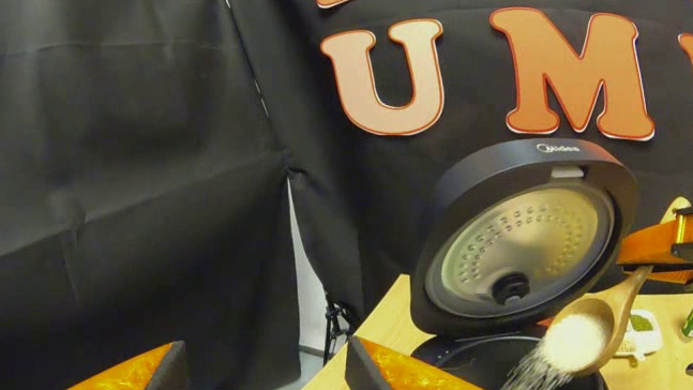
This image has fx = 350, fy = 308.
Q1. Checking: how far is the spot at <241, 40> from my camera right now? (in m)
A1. I'd estimate 0.943 metres.

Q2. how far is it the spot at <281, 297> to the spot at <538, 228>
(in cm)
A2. Around 101.6 centimetres.

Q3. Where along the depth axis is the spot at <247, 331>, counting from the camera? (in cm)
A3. 101.2 centimetres, roughly.

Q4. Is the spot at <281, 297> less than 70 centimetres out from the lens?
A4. no

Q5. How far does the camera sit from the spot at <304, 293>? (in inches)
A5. Around 48.7 inches.

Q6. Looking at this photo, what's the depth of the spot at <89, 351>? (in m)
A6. 0.454 metres or so.

